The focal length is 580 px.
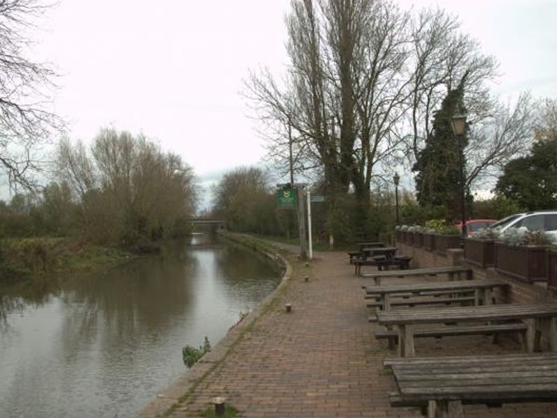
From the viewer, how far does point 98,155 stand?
154ft

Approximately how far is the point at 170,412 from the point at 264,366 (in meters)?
1.79

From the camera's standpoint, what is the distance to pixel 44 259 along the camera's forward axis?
96.4 ft

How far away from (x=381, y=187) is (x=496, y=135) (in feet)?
25.5

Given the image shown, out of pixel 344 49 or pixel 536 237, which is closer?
pixel 536 237

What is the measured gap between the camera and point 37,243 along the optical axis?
2966 cm

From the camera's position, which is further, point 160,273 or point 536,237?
point 160,273

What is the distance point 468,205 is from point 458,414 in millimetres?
31030

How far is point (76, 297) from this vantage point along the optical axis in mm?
20766

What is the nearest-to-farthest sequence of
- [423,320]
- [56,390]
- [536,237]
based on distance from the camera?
[423,320] → [536,237] → [56,390]

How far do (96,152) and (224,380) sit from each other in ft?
143

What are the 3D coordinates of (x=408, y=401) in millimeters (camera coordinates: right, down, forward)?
(776, 1151, 3461)

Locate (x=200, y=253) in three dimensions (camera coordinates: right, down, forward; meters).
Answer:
(-6.38, 3.60, 47.16)

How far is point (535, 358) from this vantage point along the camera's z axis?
13.7 feet

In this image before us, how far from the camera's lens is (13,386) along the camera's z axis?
360 inches

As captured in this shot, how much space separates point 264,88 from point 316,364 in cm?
2181

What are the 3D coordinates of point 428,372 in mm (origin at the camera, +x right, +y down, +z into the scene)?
(1010, 1099, 3896)

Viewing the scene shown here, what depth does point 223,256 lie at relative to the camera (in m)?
41.8

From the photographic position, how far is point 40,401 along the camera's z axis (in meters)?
8.22

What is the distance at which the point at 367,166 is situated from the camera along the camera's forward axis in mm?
28828

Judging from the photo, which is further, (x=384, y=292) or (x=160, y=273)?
(x=160, y=273)

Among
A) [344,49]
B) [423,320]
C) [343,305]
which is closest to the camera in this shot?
[423,320]

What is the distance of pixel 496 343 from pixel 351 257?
1428 cm
